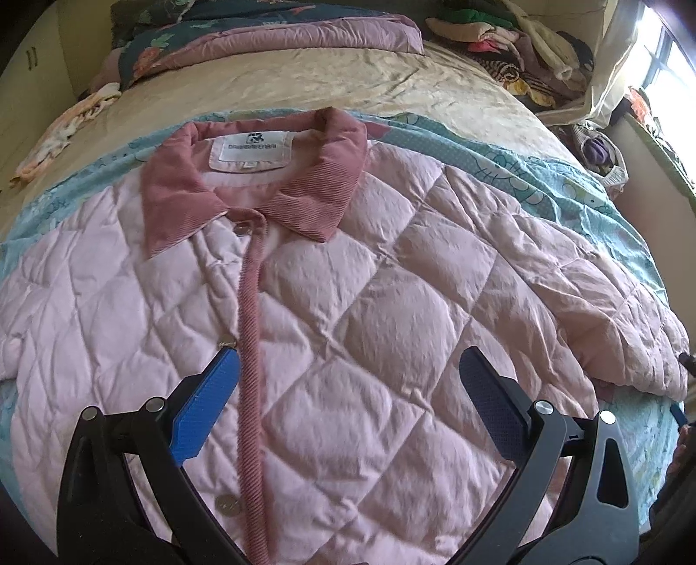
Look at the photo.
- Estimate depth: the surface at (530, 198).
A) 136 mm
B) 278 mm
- B)
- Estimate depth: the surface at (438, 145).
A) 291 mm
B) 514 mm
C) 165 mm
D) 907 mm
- A)
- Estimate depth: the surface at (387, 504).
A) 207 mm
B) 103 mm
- B)
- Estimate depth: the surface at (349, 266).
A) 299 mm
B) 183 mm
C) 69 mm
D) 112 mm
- B)
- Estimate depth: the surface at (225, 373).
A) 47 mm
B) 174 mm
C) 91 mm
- C)
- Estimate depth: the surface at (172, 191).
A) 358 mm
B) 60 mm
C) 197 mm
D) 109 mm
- C)
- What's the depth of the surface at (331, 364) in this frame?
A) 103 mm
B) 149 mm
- B)
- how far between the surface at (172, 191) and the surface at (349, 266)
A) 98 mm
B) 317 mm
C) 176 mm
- C)
